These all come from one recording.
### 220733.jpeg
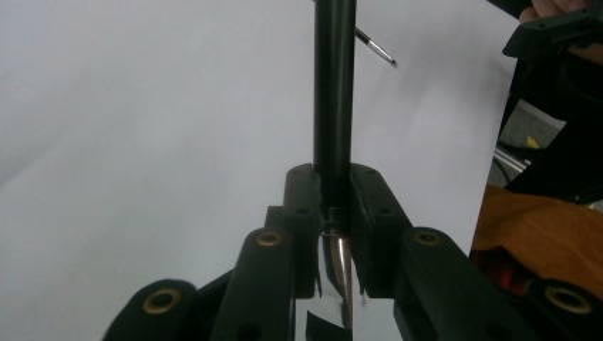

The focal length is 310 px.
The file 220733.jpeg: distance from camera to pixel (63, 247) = 0.17 m
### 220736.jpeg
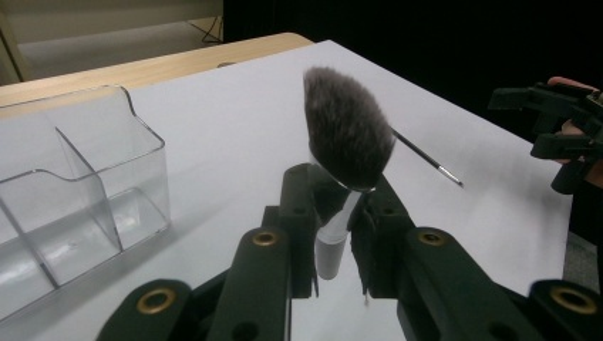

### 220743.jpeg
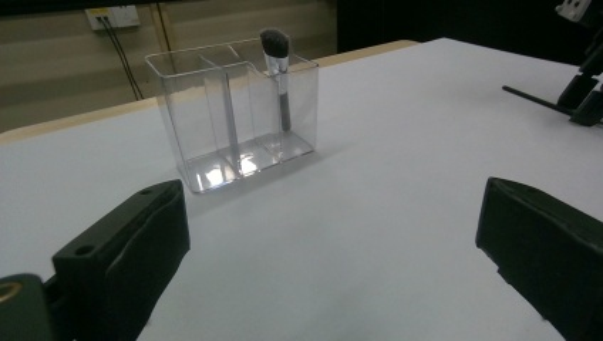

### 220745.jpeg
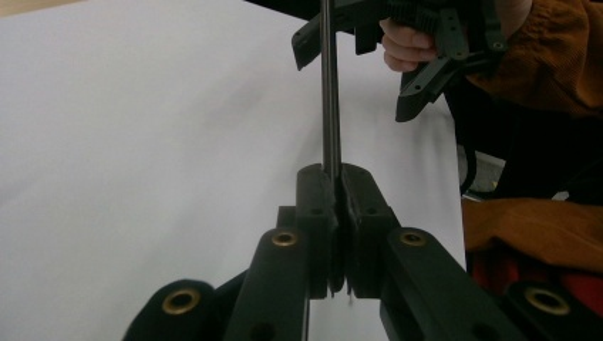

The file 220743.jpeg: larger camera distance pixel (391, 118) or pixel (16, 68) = pixel (16, 68)
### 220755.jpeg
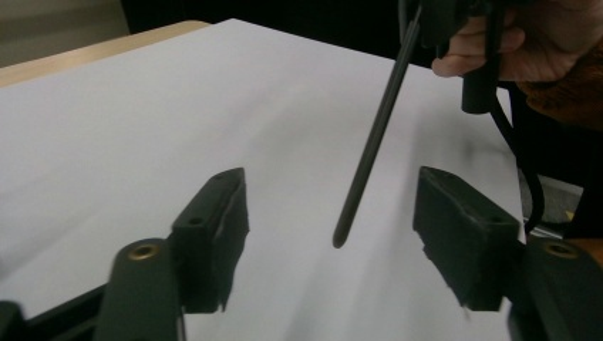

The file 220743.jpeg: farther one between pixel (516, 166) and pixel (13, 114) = pixel (13, 114)
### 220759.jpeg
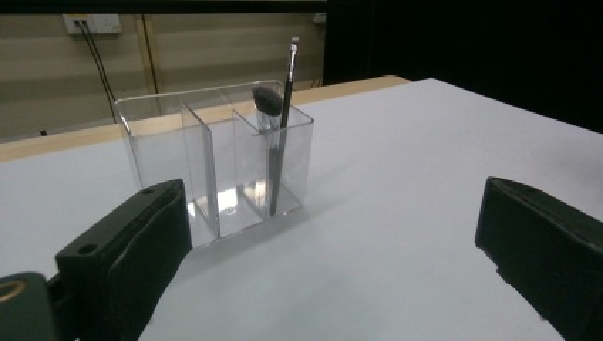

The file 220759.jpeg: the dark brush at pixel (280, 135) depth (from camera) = 0.22 m
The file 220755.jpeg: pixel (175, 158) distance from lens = 0.26 m
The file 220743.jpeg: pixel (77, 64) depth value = 1.15 m
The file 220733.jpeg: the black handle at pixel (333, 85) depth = 0.08 m
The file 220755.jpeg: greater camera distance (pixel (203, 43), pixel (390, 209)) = pixel (203, 43)
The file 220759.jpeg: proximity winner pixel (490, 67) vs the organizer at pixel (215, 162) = the organizer at pixel (215, 162)
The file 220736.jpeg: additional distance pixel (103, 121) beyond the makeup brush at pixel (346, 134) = 0.14 m
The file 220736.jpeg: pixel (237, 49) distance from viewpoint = 0.58 m
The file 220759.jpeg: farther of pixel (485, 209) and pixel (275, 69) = pixel (275, 69)
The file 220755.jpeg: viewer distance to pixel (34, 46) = 1.26 m
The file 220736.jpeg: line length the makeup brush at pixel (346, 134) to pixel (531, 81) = 1.03 m
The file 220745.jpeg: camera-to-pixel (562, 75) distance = 0.29 m
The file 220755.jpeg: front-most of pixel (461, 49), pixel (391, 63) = pixel (461, 49)
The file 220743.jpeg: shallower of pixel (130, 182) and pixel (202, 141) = pixel (202, 141)
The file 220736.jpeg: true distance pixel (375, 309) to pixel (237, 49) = 0.51 m
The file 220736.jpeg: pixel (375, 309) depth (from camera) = 0.24 m
